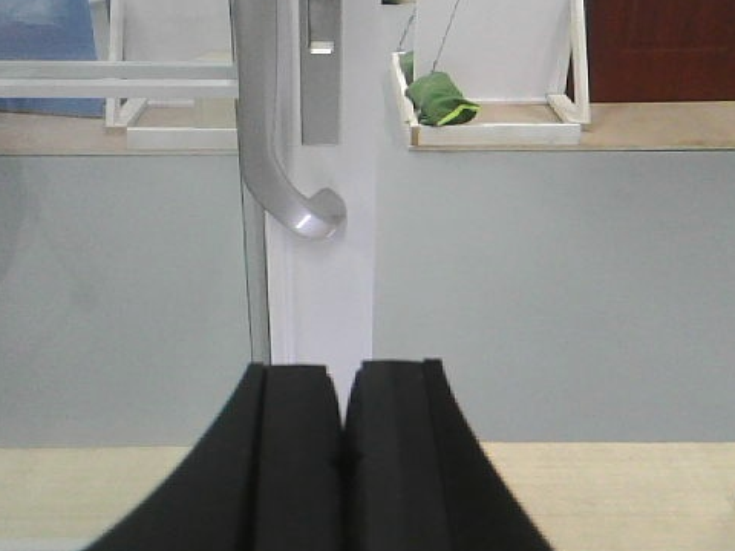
Q1. Tell me how far into the scene pixel 429,371 sits, measured from the camera. (Unit: m) Just the number.
A1. 0.11

Q2. Would pixel 239,429 be more than 0.2 m from the camera in this shot?
A2. No

Q3. Tell which is farther away: pixel 576,492 or pixel 444,205.
A3. pixel 444,205

Q4. Now determine: pixel 487,548 or pixel 645,458, which is farther from the camera?
A4. pixel 645,458

Q5. Camera distance of pixel 714,247? (Unit: m) Just the number.
A5. 2.14

